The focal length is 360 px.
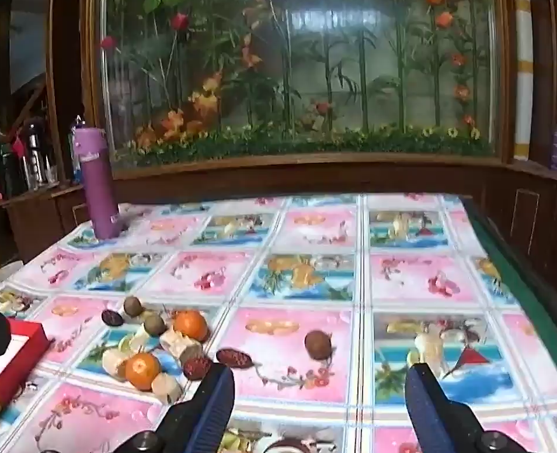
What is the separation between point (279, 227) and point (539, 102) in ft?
4.602

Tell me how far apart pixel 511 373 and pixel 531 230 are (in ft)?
4.249

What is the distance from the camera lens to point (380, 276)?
427mm

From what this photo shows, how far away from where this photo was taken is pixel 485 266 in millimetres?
425

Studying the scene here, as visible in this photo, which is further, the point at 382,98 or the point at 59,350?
the point at 382,98

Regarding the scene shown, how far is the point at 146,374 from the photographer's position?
26.8cm

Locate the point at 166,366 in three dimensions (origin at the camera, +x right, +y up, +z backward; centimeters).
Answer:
(-10.6, -12.4, -30.2)

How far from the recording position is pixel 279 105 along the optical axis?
1.427 metres

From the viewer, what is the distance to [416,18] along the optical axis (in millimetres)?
1210

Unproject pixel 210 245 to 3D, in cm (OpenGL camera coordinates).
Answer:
(-10.8, -2.8, -56.6)

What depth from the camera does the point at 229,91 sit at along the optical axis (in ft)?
4.602

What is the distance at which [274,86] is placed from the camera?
4.568 feet

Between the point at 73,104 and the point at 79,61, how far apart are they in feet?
0.785

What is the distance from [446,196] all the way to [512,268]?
235 mm

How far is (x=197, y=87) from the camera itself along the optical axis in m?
1.412

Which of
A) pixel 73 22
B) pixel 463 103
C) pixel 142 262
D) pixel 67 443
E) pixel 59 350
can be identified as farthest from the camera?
pixel 73 22

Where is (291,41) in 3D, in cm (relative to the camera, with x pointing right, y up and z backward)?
(3.3, 74.7, -131.1)

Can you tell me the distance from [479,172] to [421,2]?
0.750m

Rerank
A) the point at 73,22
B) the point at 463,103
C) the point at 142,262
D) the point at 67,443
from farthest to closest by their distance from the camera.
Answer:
the point at 73,22 > the point at 463,103 > the point at 142,262 > the point at 67,443

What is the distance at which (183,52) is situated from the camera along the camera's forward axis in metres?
1.373

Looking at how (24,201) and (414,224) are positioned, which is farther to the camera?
(24,201)

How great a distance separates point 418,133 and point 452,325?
47.62 inches

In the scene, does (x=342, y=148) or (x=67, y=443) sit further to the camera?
(x=342, y=148)
